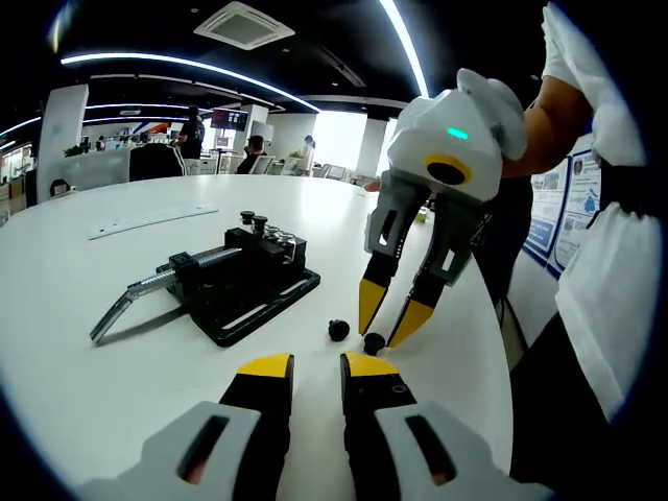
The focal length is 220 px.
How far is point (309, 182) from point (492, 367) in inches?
52.05

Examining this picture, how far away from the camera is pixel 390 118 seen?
4743 millimetres

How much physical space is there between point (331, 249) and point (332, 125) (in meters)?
6.20

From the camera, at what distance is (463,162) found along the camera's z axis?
0.285ft

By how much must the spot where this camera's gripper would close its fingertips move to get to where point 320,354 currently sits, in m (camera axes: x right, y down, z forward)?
(-0.007, 0.022, 0.047)

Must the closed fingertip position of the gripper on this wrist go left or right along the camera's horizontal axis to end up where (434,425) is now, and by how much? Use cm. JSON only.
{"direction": "right", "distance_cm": 2.8}

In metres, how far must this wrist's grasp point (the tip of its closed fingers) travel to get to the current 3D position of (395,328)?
0.07

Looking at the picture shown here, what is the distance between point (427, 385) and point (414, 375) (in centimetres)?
1.5

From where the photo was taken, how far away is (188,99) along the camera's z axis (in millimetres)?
4292

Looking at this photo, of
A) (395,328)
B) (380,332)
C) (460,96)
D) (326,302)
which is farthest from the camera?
(326,302)

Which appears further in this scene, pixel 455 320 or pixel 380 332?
pixel 455 320

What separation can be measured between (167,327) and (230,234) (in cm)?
13.1

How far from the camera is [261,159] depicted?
2561 millimetres

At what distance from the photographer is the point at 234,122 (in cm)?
284.5

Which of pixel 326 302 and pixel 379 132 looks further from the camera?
pixel 379 132

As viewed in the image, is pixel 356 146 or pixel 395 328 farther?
pixel 356 146

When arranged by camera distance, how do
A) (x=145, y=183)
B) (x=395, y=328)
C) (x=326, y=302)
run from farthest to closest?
1. (x=145, y=183)
2. (x=326, y=302)
3. (x=395, y=328)

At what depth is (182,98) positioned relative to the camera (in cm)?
413.1

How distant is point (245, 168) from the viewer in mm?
2573

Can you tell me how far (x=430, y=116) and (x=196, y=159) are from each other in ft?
10.26

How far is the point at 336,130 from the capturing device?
17.811 feet

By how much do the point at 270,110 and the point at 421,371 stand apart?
763.5 cm

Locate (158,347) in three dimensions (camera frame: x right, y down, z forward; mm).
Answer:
(-127, 71, 120)

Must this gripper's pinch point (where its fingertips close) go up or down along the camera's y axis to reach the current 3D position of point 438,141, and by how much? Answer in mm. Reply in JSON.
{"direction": "up", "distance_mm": 113}

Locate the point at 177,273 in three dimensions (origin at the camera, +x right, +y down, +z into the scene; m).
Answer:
(-0.121, 0.017, 0.151)

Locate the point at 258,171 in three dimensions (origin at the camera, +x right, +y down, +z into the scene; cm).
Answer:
(-88.5, -108.1, 267.6)

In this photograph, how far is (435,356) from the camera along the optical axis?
0.582 feet
